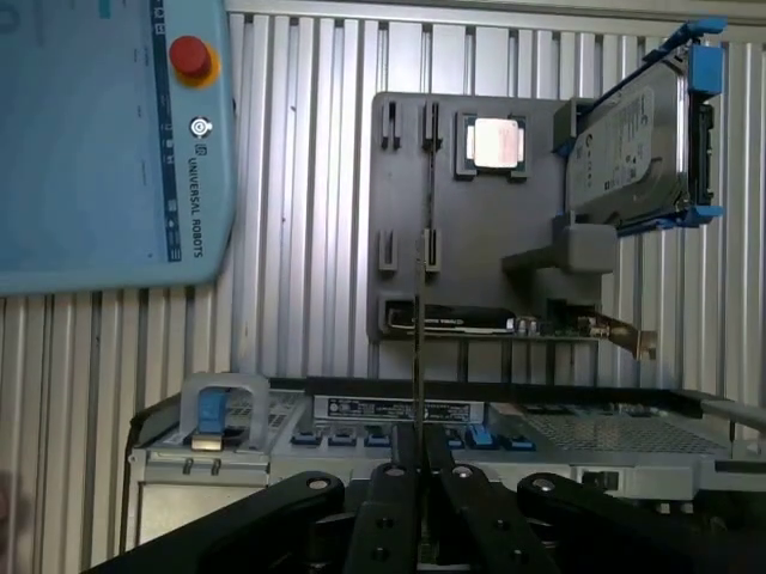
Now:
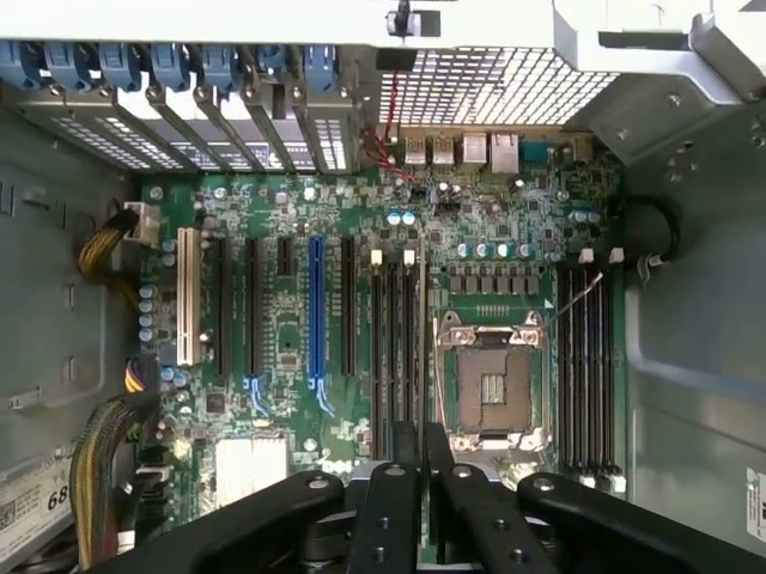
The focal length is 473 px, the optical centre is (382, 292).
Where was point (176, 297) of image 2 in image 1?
hidden
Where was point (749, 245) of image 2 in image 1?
out of view
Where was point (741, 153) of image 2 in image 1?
out of view
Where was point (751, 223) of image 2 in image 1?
out of view
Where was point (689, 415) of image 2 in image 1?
out of view
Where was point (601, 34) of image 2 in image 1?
[715, 461]
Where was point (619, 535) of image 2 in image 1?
on the gripper
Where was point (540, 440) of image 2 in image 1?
out of view
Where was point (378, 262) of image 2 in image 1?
hidden
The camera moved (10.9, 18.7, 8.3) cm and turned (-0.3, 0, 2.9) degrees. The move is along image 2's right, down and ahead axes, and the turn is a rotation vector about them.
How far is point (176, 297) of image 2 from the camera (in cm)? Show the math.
Same point in image 1: hidden, so can't triangulate
Depth ≈ 30.5 cm
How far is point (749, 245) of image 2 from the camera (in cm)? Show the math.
Same point in image 1: out of view, so can't triangulate
Depth ≈ 21.4 cm
